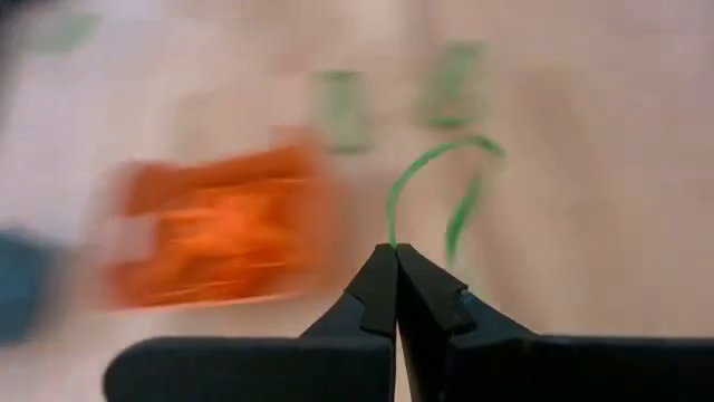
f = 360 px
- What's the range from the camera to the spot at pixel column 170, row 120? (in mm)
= 321
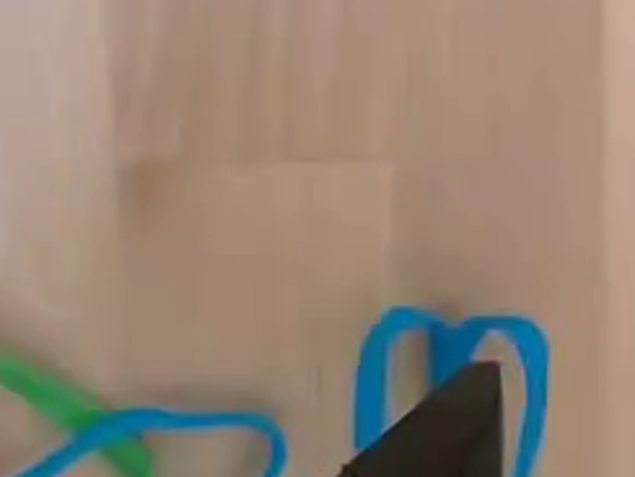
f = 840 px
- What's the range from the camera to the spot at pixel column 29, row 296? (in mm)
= 148
